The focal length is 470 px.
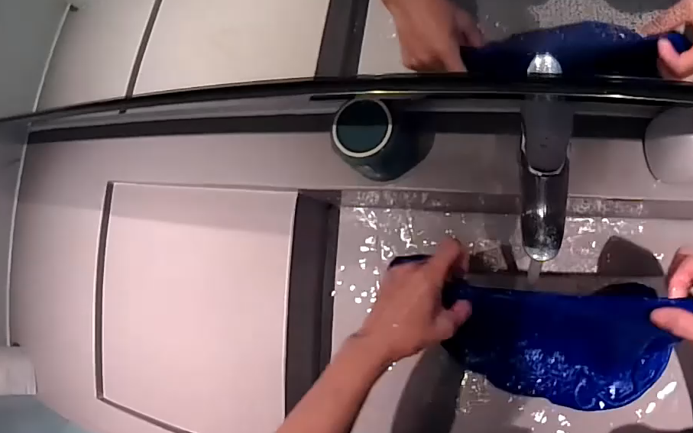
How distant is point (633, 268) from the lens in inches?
21.55

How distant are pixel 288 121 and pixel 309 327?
11.98 inches

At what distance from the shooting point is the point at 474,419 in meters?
0.599

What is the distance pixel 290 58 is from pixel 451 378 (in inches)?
20.08

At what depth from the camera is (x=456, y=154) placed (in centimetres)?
51.8

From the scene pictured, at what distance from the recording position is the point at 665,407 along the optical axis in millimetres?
521

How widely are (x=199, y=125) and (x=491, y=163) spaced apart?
440 mm

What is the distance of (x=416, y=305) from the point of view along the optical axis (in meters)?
0.417

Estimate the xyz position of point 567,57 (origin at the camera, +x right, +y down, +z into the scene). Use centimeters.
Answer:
(30.2, -22.5, 57.9)

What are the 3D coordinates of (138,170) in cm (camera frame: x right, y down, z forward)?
(-33.9, -6.8, 70.2)

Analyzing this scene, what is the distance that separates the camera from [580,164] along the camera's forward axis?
470 millimetres

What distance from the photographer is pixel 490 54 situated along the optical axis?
624 millimetres

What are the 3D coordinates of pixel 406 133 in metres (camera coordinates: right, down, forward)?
(0.064, -0.090, 0.507)

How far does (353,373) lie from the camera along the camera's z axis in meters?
0.407

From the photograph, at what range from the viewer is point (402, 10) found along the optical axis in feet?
1.517
